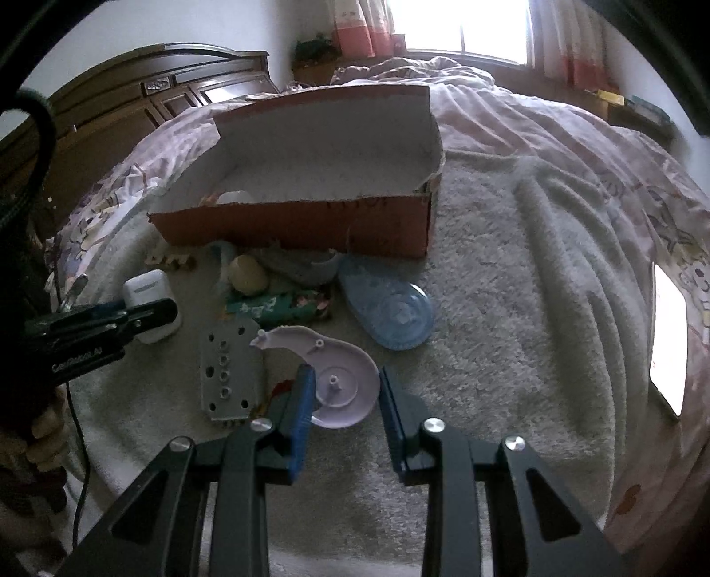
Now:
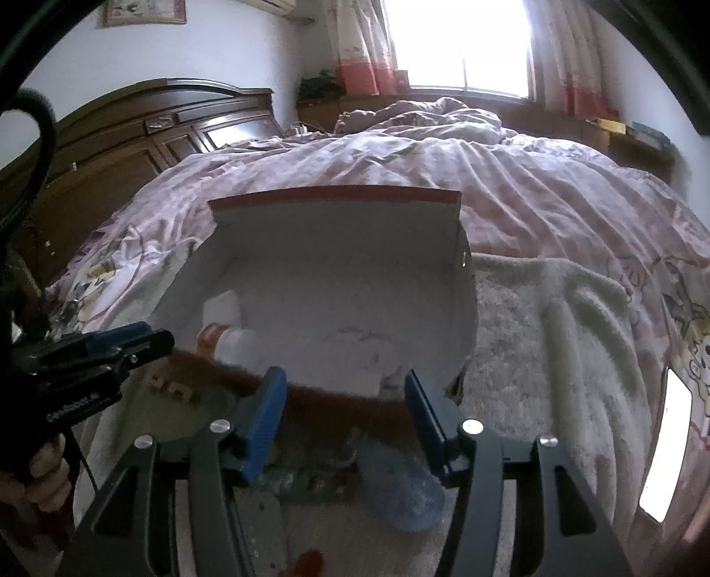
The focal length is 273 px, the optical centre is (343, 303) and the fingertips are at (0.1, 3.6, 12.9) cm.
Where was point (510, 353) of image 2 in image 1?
[485, 211]
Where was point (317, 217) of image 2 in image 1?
[309, 117]
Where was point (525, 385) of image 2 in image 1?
[502, 235]
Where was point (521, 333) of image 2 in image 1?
[495, 200]
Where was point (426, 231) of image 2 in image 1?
[403, 121]
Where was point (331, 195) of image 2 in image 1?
[321, 98]
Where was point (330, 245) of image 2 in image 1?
[321, 143]
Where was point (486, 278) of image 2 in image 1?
[461, 165]
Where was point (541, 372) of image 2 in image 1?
[517, 228]
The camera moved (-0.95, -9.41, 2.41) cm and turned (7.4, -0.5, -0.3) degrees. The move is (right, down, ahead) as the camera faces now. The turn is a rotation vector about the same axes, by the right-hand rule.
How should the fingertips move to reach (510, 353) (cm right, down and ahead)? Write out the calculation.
In image 1: (485, 211)
Lens distortion: too large to triangulate
Depth by eye ≈ 19.0 cm
Right of the camera ≈ 13.7 cm
Down from the camera ≈ 4.0 cm
Offset = (right, down, depth) − fingertips = (13.7, 4.0, 19.0) − (0.1, 3.6, 12.9) = (13.6, 0.4, 6.1) cm
Is that point where the fingertips would close? no
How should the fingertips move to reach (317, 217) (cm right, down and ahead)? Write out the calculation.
In image 1: (309, 117)
Lens distortion: too large to triangulate
Depth by eye ≈ 25.9 cm
Right of the camera ≈ -2.5 cm
Down from the camera ≈ -8.6 cm
Offset = (right, down, depth) − fingertips = (-2.5, -8.6, 25.9) − (0.1, 3.6, 12.9) = (-2.6, -12.2, 13.0) cm
Is that point where the fingertips would close? no
